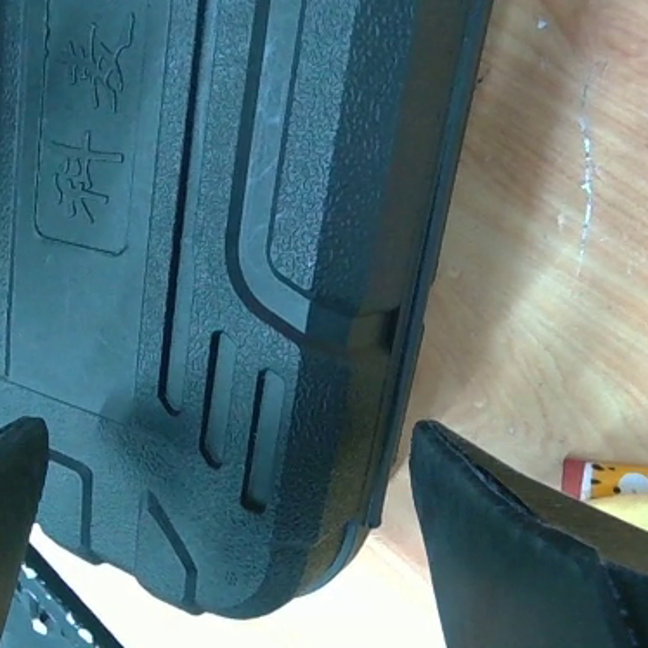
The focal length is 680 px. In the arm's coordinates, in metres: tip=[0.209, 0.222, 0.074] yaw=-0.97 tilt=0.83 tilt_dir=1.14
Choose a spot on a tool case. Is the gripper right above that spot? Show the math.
Tool case: pixel (177, 201)
Spot straight below the gripper: (225, 437)
Gap right in the picture ≈ -0.007 m
Gap up in the picture ≈ 0.051 m
Picture right, in the arm's axes = (cos(yaw), sin(yaw)) = (cos(-0.97), sin(-0.97)) = (0.565, -0.825)
Picture up, in the arm's axes = (-sin(yaw), cos(yaw)) = (0.825, 0.565)
Move = gap right × picture right + gap up × picture up = -0.007 × (0.565, -0.825) + 0.051 × (0.825, 0.565) = (0.038, 0.035) m
Goal = tip + move = (0.209, 0.222) + (0.038, 0.035) = (0.247, 0.257) m
Distance to move = √(0.038² + 0.035²) = 0.052 m
Lined up (within 0.02 m)? 0.052 ≥ 0.02, so no
